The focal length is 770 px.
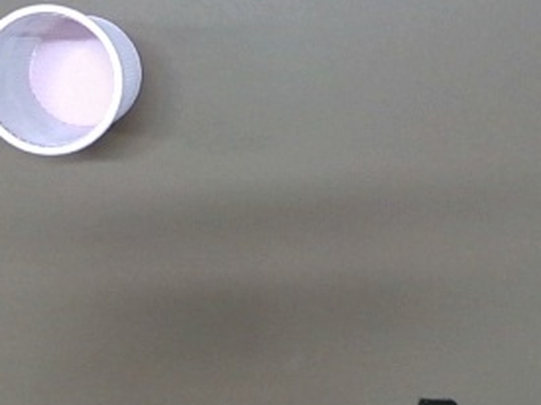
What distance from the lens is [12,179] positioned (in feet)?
1.803

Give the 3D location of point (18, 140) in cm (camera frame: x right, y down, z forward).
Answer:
(-15.0, -3.7, 44.8)

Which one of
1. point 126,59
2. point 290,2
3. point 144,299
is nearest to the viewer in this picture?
point 126,59

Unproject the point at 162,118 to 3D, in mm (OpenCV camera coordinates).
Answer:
(-78, -60, 540)

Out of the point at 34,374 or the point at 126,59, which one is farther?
the point at 34,374

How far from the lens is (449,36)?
1.735 ft

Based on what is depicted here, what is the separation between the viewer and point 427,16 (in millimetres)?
525

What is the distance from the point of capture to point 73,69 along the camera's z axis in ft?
1.703

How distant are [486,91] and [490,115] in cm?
1.7

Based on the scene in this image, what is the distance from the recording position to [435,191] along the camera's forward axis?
21.96 inches

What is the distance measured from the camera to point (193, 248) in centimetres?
56.5

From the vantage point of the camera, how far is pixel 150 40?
52.5cm

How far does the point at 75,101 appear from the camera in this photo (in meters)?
0.524

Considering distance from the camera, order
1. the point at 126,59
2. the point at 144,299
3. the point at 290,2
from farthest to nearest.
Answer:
the point at 144,299, the point at 290,2, the point at 126,59

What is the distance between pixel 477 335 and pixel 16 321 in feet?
1.132

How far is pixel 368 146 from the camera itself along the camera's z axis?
54.7 centimetres

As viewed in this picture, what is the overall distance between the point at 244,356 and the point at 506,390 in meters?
0.199

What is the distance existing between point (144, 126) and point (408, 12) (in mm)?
202

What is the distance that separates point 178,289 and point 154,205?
6.7cm

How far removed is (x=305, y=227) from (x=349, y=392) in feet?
0.440

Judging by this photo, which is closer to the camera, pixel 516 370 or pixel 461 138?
pixel 461 138

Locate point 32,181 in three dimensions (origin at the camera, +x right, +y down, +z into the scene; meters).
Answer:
(-0.174, -0.015, 0.550)

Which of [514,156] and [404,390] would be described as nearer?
[514,156]
